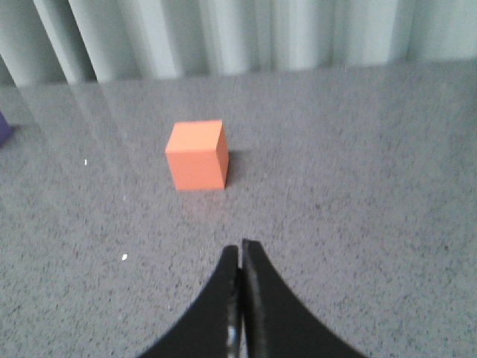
What lateral correction lines the TCP up with the orange cube (millimetres)? No need to be exact. 50 mm to the left
Robot self-check: advance 150 mm in gripper direction; still short of the orange cube? (Y/N) Y
